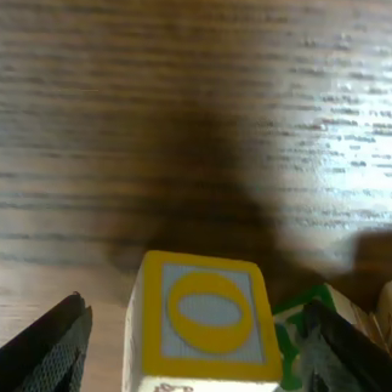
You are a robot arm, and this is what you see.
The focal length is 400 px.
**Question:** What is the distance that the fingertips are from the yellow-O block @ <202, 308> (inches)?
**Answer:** 0.5 inches

